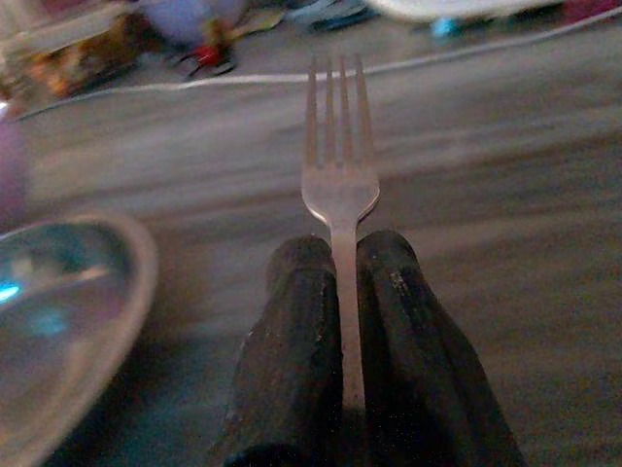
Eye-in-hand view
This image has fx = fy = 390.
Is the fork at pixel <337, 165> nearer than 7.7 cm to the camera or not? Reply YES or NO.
NO
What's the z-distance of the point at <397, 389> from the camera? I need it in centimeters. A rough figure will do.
About 6 cm from the camera.
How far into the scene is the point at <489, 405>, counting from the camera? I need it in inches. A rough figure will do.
The point at <489, 405> sits about 2 in away.
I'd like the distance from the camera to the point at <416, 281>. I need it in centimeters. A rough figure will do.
Roughly 7 cm.
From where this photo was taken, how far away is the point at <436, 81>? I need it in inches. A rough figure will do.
Estimated at 10 in.
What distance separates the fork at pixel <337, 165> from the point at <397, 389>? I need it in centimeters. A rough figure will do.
Roughly 8 cm in a straight line.
